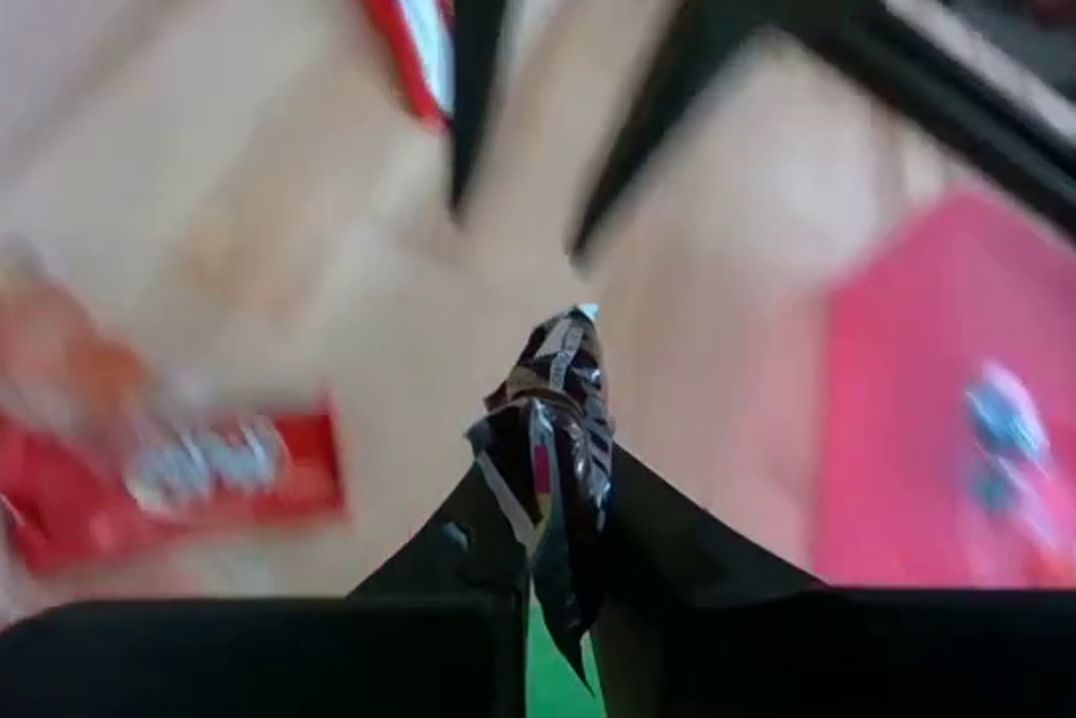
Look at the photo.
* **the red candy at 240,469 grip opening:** 1.1 inches
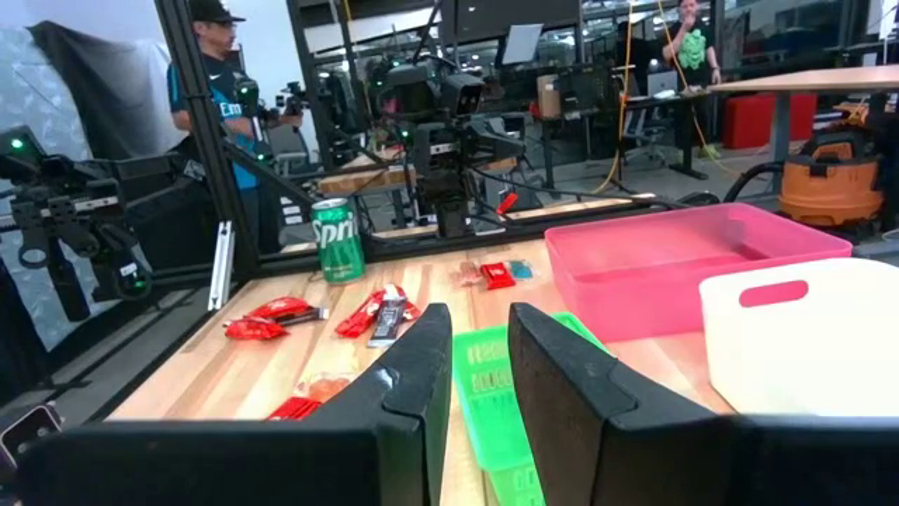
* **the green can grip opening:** 2.4 inches
